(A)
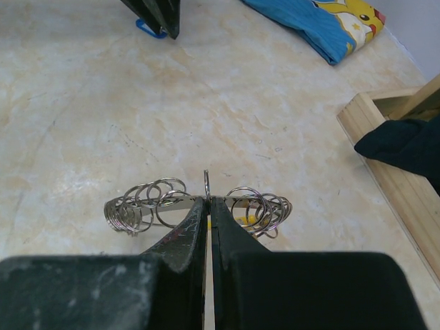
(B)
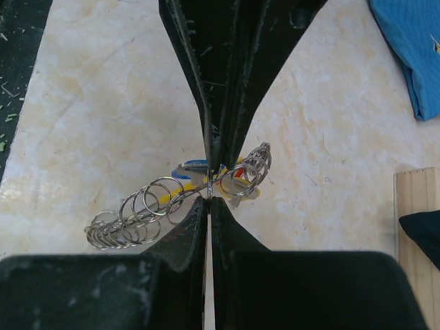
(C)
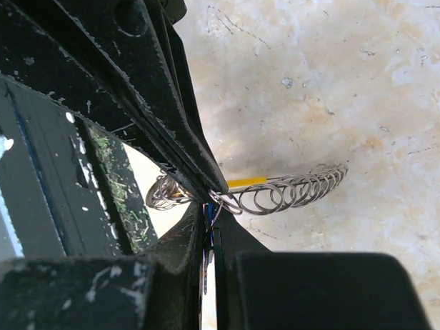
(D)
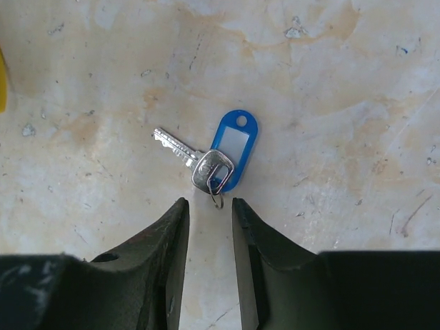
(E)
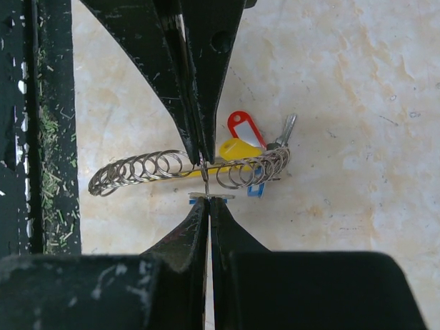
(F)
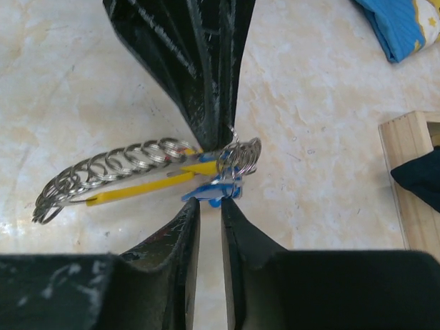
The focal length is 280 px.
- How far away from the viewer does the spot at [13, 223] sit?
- Roughly 8.2 inches from the viewpoint.
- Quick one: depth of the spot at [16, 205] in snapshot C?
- Estimated at 11.8 inches.
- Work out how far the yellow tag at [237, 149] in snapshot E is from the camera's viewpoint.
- About 9.4 inches.
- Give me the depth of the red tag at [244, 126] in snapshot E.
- That's 9.9 inches.
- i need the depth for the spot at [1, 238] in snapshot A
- It's roughly 9.1 inches from the lens.
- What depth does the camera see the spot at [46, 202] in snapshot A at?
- About 10.0 inches from the camera.
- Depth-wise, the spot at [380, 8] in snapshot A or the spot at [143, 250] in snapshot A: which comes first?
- The spot at [143, 250] in snapshot A is the nearer one.
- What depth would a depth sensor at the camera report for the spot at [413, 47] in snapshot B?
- I'd estimate 16.9 inches.
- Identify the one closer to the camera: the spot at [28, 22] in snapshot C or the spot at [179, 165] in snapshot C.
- Looks like the spot at [28, 22] in snapshot C.
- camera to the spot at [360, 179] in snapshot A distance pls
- It's 14.3 inches away.
